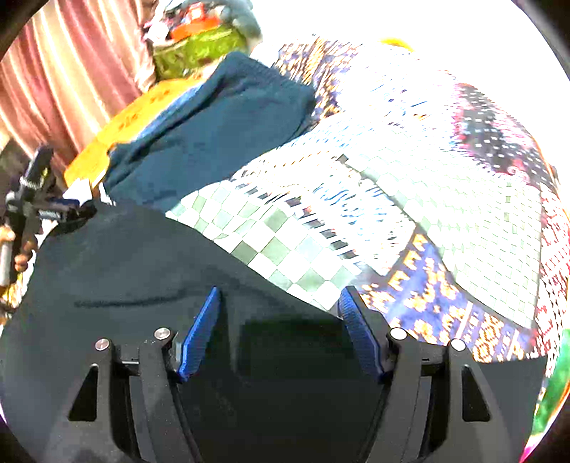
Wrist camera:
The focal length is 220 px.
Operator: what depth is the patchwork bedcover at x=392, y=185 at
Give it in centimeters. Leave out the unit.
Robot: 15.4
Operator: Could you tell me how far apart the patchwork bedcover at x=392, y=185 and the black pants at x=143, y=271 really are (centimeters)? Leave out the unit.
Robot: 19.2
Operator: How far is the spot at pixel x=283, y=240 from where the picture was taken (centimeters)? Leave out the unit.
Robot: 13.9
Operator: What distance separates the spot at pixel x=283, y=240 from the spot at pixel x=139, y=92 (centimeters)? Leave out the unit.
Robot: 169.9
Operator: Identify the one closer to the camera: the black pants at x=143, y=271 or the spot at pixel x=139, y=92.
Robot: black pants at x=143, y=271
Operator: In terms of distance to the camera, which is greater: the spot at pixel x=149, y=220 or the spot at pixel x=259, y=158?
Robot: spot at pixel x=259, y=158
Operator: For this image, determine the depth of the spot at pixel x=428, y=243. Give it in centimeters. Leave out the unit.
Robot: 14.2
